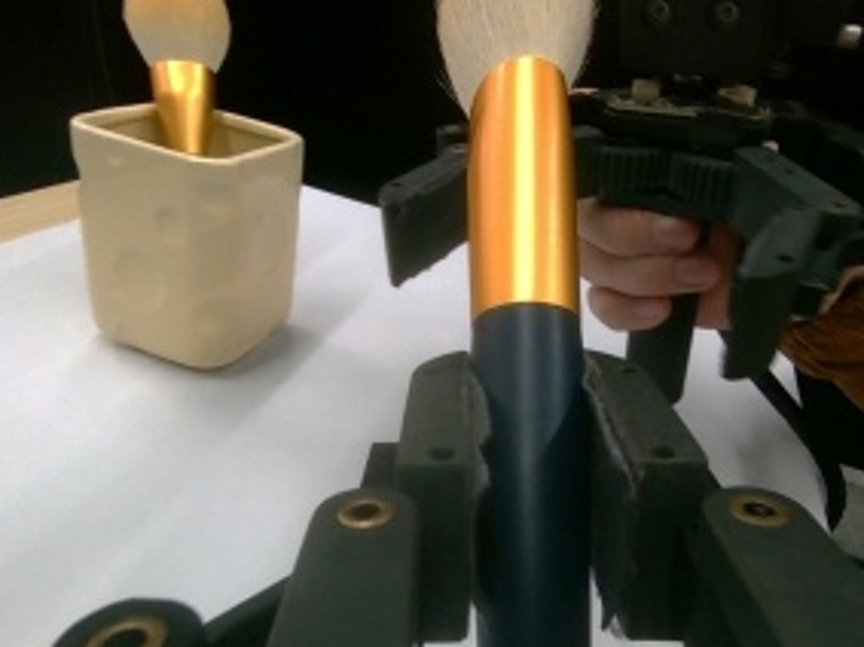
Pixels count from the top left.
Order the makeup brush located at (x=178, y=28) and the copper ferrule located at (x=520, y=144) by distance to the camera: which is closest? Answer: The copper ferrule
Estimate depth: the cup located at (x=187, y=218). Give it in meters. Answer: 0.284 m
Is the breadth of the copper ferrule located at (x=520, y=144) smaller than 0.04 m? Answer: Yes
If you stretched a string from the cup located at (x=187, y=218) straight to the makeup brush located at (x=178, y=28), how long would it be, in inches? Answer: 4.0 in
